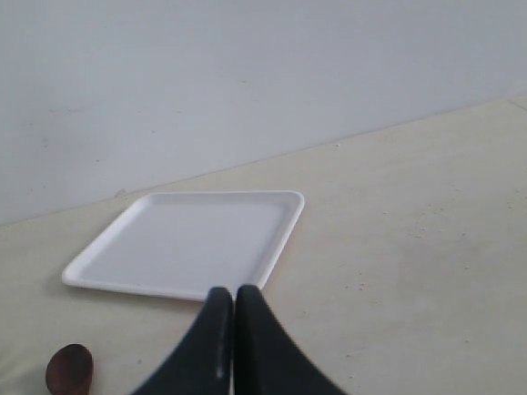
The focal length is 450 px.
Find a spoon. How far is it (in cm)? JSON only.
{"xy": [70, 367], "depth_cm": 39.2}
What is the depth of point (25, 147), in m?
0.673
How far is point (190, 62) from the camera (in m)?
0.616
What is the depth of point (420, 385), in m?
0.310
